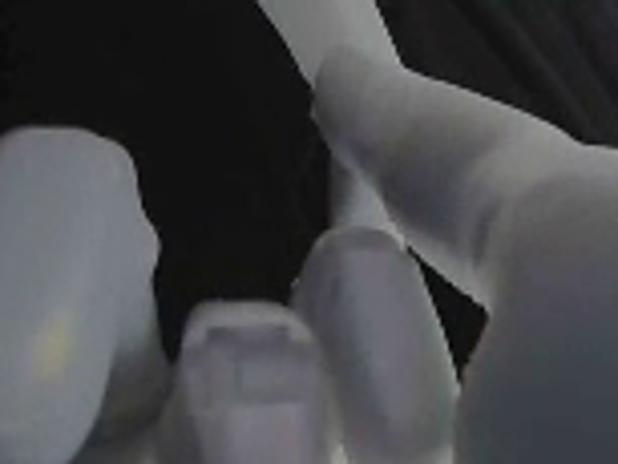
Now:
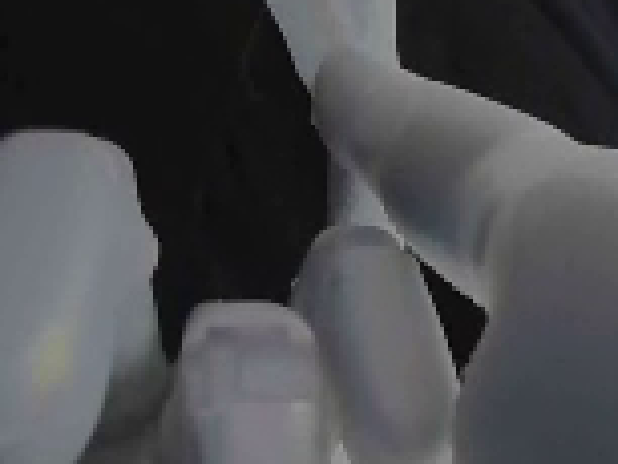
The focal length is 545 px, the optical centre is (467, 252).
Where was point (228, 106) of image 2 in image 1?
[276, 233]
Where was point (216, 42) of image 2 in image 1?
[268, 167]
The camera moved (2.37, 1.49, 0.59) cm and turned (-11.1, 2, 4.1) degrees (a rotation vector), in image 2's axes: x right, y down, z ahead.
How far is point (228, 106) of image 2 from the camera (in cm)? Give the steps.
In image 1: (276, 233)
Lens distortion: too large to triangulate
Estimated depth ≈ 50.6 cm
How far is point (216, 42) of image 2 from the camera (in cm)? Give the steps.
In image 1: (268, 167)
Lens distortion: too large to triangulate
Estimated depth ≈ 50.4 cm
